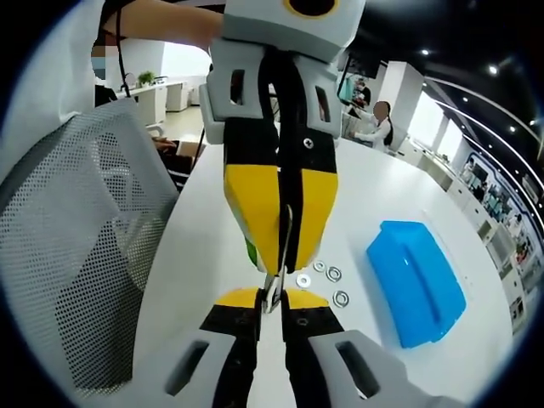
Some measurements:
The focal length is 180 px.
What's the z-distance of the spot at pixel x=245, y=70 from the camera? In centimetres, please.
7.2 centimeters

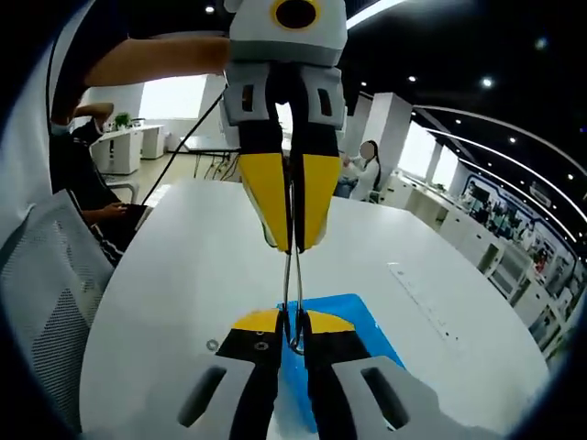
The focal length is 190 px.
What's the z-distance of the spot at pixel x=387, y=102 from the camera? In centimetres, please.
323.5 centimeters

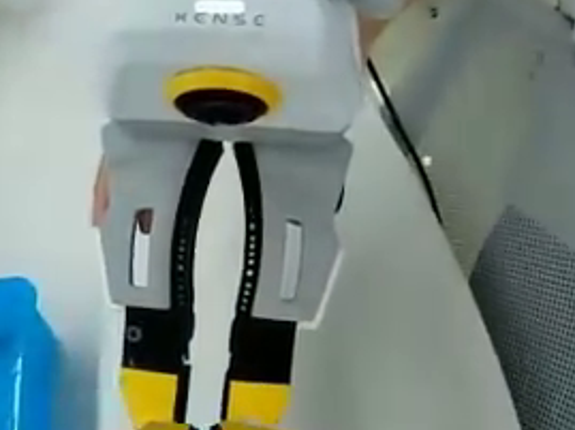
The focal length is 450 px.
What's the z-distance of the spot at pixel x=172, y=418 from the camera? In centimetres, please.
14.2 centimeters

